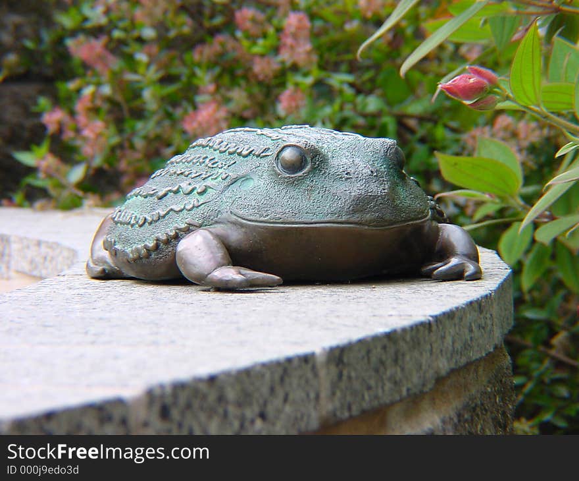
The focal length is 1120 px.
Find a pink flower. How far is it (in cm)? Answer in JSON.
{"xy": [297, 41], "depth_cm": 100.4}
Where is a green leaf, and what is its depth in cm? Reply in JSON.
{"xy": [479, 174], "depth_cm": 67.1}
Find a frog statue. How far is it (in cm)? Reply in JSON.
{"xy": [280, 214], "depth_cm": 59.7}
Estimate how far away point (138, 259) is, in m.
0.64
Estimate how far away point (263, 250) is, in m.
0.60
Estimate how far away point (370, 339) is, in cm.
48.5
